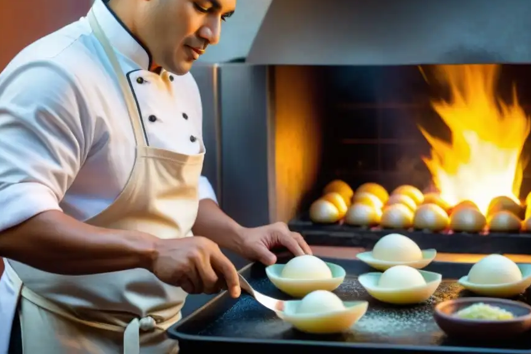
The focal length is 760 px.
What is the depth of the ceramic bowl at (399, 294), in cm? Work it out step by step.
Edges: (358, 281), (441, 279)
Actual size ≈ 15.6 cm
Size in the image = √((441 − 358)² + (281 − 279)²) = 83 px
Depth = focal length × actual size ÷ size in the image = 760 × 15.6 ÷ 83 = 142.8 cm
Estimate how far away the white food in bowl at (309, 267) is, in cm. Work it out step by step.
Edges: (281, 271), (331, 271)
Actual size ≈ 10.0 cm
Size in the image = 331 − 281 = 50 px
Depth = focal length × actual size ÷ size in the image = 760 × 10.0 ÷ 50 = 152.0 cm
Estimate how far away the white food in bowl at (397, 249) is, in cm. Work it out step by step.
Edges: (372, 250), (421, 252)
Actual size ≈ 10.8 cm
Size in the image = √((421 − 372)² + (252 − 250)²) = 49 px
Depth = focal length × actual size ÷ size in the image = 760 × 10.8 ÷ 49 = 167.5 cm
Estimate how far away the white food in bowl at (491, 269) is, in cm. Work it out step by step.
Edges: (467, 275), (522, 274)
Actual size ≈ 10.5 cm
Size in the image = √((522 − 467)² + (275 − 274)²) = 55 px
Depth = focal length × actual size ÷ size in the image = 760 × 10.5 ÷ 55 = 145.1 cm
